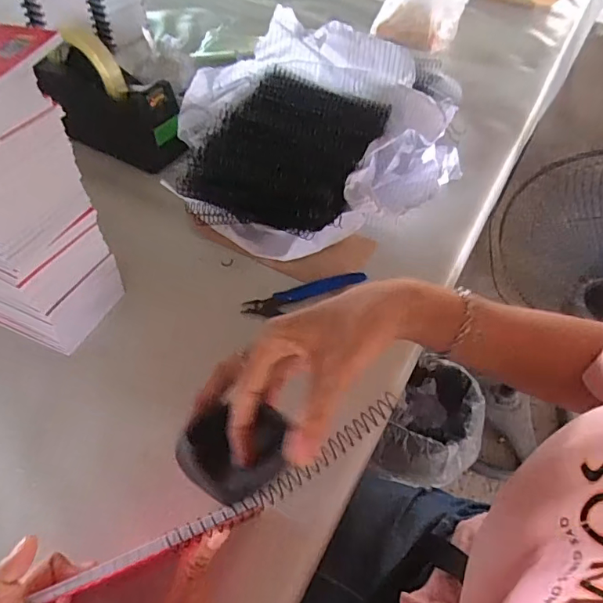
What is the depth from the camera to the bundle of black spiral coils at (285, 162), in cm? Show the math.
Edge pixels: (310, 81), (242, 222)
Physical size parallel to the image plane ≈ 18.0 cm
Apparent size = sqrt((310 - 242)^2 + (222 - 81)^2) = 157 px
Focal length ≈ 470 px
Distance from the camera = focal length * physical size / apparent size = 470 * 18.0 / 157 = 53.9 cm
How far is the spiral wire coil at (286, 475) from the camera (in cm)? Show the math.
Edge pixels: (172, 547), (395, 401)
Physical size parallel to the image plane ≈ 15.8 cm
Apparent size = sqrt((395 - 172)^2 + (547 - 401)^2) = 267 px
Distance from the camera = focal length * physical size / apparent size = 470 * 15.8 / 267 = 27.8 cm
